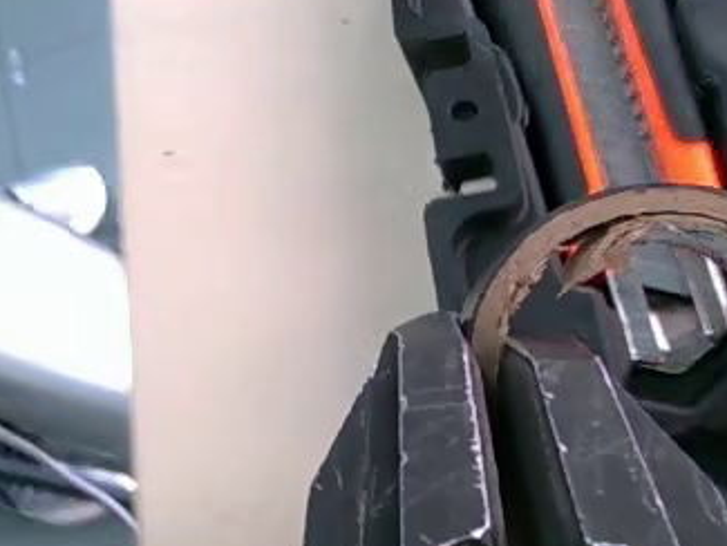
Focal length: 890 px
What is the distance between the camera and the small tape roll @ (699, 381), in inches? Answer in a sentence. From the viewpoint of this photo, the small tape roll @ (699, 381) is 5.6 in away.
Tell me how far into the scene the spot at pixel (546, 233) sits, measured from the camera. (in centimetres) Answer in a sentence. The estimated depth of the spot at pixel (546, 233) from the camera is 10.2 cm.
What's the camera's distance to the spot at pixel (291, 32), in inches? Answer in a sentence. The spot at pixel (291, 32) lies at roughly 8.8 in from the camera.
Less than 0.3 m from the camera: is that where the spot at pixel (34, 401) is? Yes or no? No
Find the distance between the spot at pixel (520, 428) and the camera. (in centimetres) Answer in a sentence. Seen from the camera, the spot at pixel (520, 428) lies at a depth of 7.9 cm.
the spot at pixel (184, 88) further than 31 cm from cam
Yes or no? No
